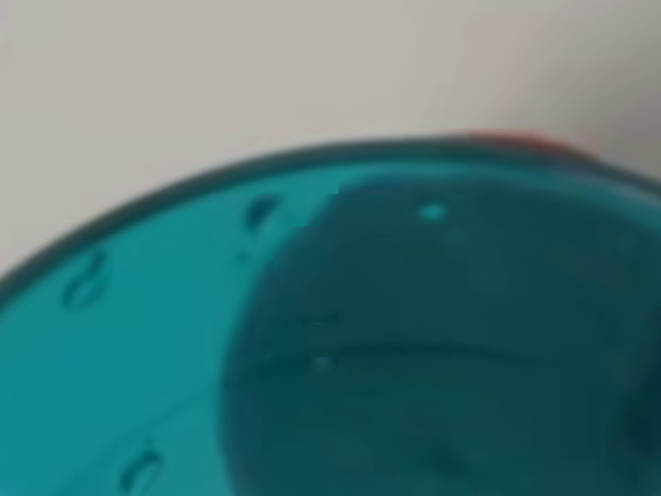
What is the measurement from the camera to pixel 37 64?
0.402 m

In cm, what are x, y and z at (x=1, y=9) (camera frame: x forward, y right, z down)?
(42.4, -11.1, -8.0)

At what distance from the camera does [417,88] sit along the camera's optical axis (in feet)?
1.085

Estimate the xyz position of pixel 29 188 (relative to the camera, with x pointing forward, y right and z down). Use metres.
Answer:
(0.375, -0.090, -0.018)

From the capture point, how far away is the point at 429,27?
1.114ft

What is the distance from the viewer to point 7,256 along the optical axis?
1.200 feet

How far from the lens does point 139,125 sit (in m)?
0.369

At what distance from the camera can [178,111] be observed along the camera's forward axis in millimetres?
365

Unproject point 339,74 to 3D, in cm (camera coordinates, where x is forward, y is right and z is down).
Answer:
(34.5, 0.3, -4.8)

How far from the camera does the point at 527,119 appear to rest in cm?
31.3

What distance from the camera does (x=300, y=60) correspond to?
0.354m

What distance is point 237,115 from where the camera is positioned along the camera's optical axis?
35.4 cm
